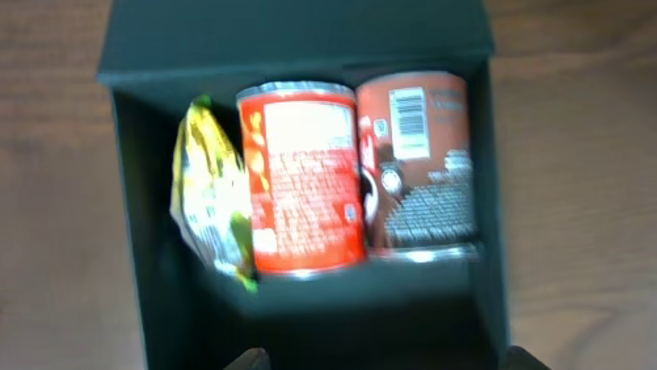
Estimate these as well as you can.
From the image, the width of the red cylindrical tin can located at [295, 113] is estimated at 6 cm.
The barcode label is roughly 2 cm across.
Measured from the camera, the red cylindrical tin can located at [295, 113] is 23 cm away.
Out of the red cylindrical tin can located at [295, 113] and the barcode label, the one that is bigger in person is the red cylindrical tin can.
